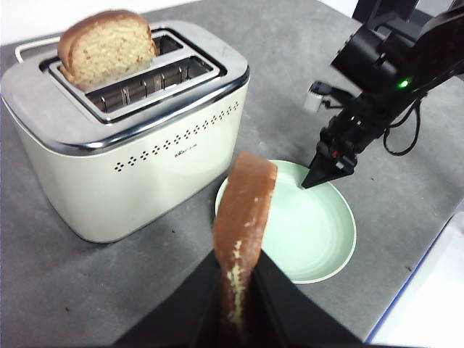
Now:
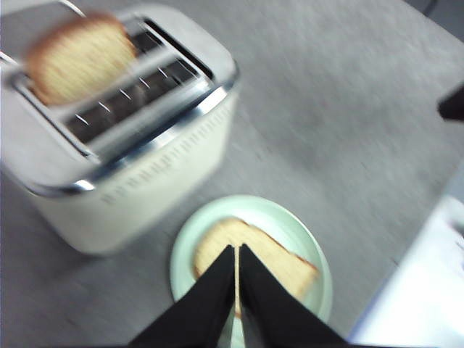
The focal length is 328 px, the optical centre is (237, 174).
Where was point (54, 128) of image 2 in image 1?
[77, 100]
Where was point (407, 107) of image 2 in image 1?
[413, 131]
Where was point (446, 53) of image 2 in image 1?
[448, 87]
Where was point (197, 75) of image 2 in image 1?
[211, 71]
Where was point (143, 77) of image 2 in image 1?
[161, 69]
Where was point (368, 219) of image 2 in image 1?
[380, 228]
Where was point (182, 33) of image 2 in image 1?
[198, 38]
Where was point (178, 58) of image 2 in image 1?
[194, 56]
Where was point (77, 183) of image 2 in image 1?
[94, 142]
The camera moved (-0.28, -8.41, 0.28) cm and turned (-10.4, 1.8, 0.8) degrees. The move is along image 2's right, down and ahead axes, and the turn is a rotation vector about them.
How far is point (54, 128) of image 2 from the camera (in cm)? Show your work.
Same point in image 1: (77, 100)
Lens distortion: small
Corrected for the turn = (77, 100) rotated by (10.4, -1.8, -0.8) degrees = (52, 35)
Disparity in y = 35 − 128 = -93 px
Pixels from centre = 35 − 174 = -139 px
Depth = (focal length × move down − pixels from centre × move ahead) / disparity = (328 × (-8.41) − (-139) × 0.28) / (-93) = (-2758.48 − (-38.92)) / (-93) = -2719.56 / (-93) = 29.2 cm
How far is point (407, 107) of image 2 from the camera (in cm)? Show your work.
Same point in image 1: (413, 131)
Lens distortion: small
Corrected for the turn = (413, 131) rotated by (10.4, -1.8, -0.8) degrees = (406, 67)
Disparity in y = 67 − 107 = -40 px
Pixels from centre = 67 − 174 = -107 px
Depth = (focal length × move down − pixels from centre × move ahead) / disparity = (328 × (-8.41) − (-107) × 0.28) / (-40) = (-2758.48 − (-29.96)) / (-40) = -2728.52 / (-40) = 68.2 cm
